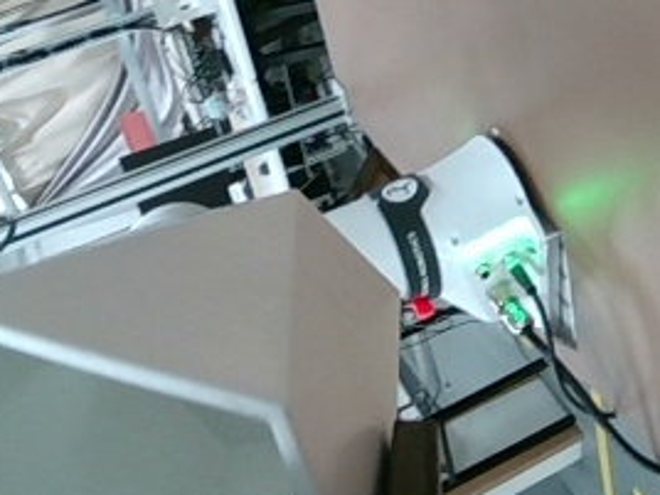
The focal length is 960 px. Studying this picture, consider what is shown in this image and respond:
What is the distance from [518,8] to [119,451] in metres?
0.707

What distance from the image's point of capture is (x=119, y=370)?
0.134 metres

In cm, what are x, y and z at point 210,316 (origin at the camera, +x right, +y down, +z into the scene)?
(-1.7, 1.0, 14.8)

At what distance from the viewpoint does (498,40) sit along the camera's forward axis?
89.7cm

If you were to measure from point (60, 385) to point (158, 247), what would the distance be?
3.5 cm

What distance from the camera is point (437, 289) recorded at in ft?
3.301

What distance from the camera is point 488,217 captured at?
97.0cm

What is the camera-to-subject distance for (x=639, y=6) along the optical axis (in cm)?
62.5

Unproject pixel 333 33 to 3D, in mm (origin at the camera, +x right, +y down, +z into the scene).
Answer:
(6, -357, 1568)

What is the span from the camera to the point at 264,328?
0.145 meters

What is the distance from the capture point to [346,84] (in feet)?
5.412

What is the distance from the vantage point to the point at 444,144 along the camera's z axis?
3.984 feet

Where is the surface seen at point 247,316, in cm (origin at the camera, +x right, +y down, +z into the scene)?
(-1.2, 1.0, 14.9)

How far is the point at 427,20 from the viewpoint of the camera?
1.081m

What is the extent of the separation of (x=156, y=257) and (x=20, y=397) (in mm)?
37
